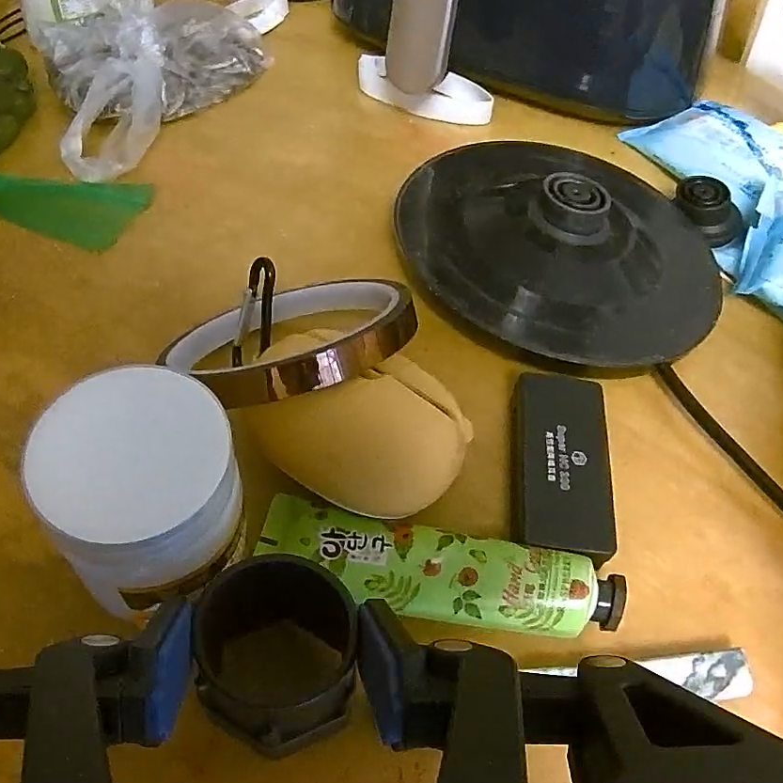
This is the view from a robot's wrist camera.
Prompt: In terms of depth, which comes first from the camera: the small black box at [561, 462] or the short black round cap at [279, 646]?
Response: the short black round cap

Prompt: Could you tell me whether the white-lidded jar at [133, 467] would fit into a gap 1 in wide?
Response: no

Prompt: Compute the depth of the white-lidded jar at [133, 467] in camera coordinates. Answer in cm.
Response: approximately 16.5 cm

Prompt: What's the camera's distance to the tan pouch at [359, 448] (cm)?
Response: approximately 19.5 cm

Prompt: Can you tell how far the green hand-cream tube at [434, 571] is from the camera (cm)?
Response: approximately 19.1 cm

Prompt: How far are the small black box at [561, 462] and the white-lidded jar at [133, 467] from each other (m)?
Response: approximately 0.137 m

